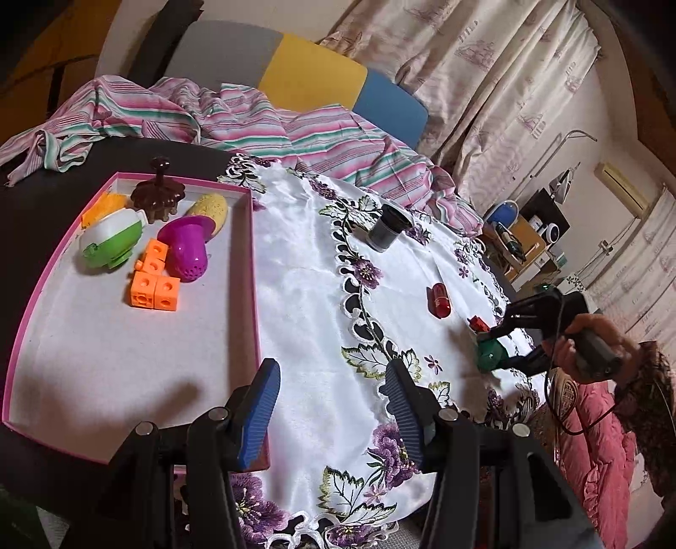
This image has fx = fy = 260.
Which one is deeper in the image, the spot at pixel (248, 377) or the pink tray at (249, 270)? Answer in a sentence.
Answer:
As for the pink tray at (249, 270) and the spot at pixel (248, 377), the farther away is the pink tray at (249, 270).
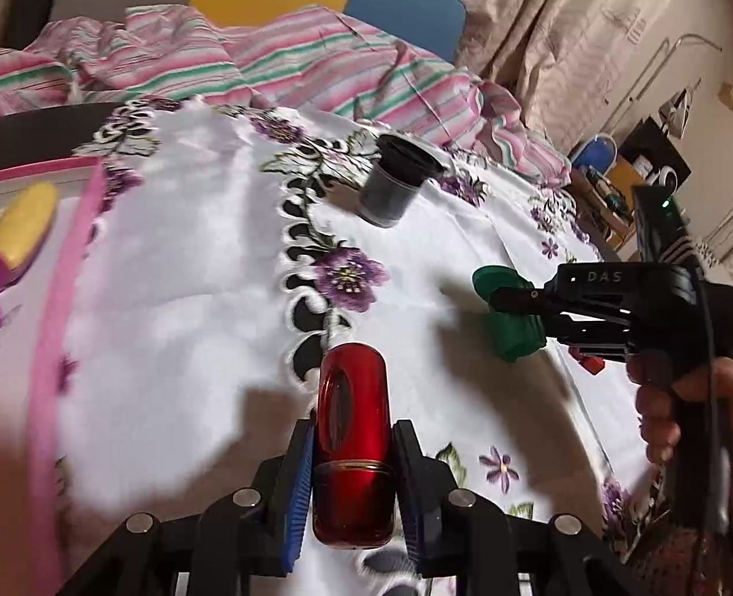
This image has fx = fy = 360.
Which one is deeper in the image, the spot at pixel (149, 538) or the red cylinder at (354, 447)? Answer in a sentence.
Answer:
As for the red cylinder at (354, 447) and the spot at pixel (149, 538), the farther away is the red cylinder at (354, 447).
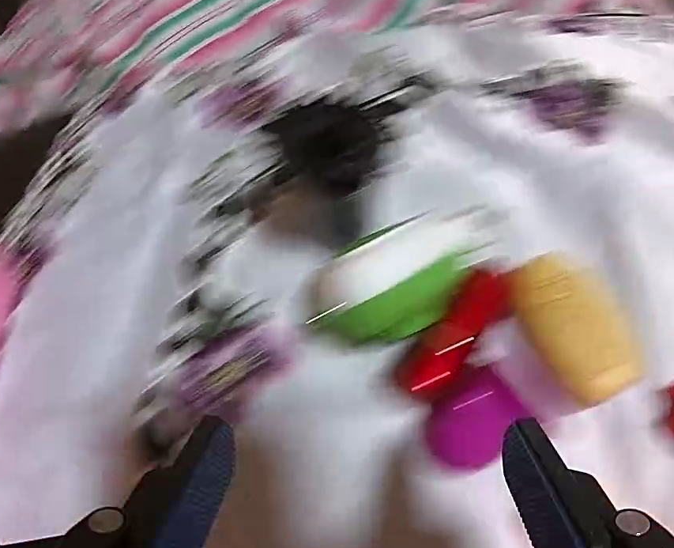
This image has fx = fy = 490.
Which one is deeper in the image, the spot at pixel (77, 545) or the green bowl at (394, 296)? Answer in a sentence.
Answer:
As for the green bowl at (394, 296) and the spot at pixel (77, 545), the farther away is the green bowl at (394, 296).
